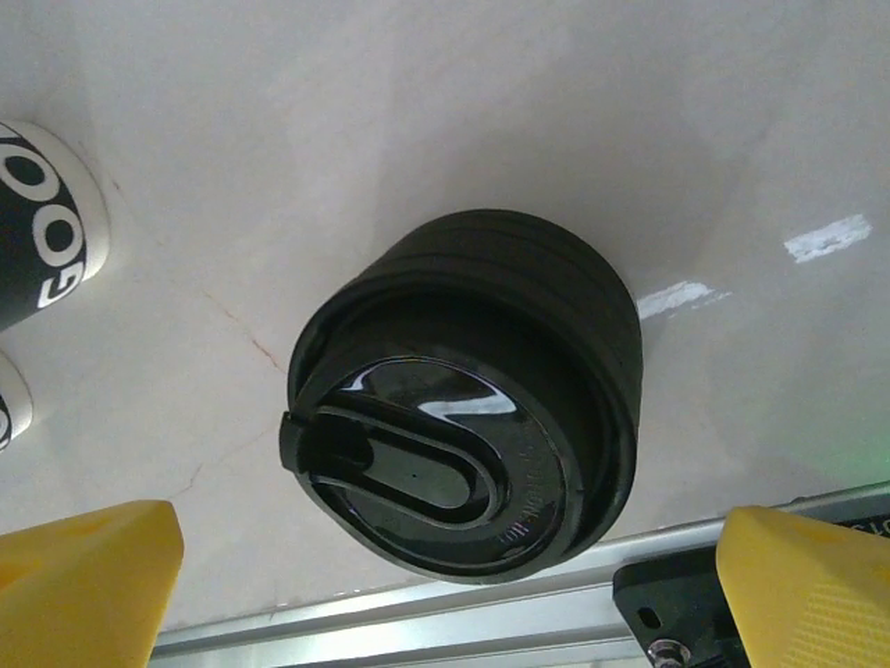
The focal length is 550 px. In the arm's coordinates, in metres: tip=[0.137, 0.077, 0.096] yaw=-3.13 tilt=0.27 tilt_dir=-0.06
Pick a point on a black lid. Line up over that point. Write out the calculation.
Black lid: at (449, 425)
Where the gripper would land: (484, 438)
Error right in the picture ≈ -0.008 m
Error up in the picture ≈ 0.001 m
Picture right, in the arm's axes = (cos(yaw), sin(yaw)) = (cos(-3.13), sin(-3.13)) = (-1.000, -0.012)
Picture up, in the arm's axes = (-sin(yaw), cos(yaw)) = (0.012, -1.000)
Move = error right * picture right + error up * picture up = -0.008 * (-1.000, -0.012) + 0.001 * (0.012, -1.000) = (0.008, -0.001) m
Goal = tip + move = (0.137, 0.077) + (0.008, -0.001) = (0.145, 0.076) m
Distance to move = sqrt(0.008^2 + (-0.001)^2) = 0.008 m
Lined up to begin with (within 0.02 m)? 0.008 < 0.02, so yes
